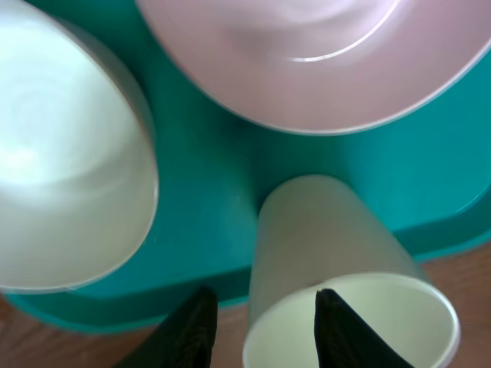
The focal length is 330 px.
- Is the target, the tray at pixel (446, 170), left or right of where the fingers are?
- Right.
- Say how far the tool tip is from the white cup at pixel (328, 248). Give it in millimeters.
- 30 millimeters.
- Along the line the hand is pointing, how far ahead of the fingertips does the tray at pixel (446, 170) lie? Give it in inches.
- 3.7 inches.
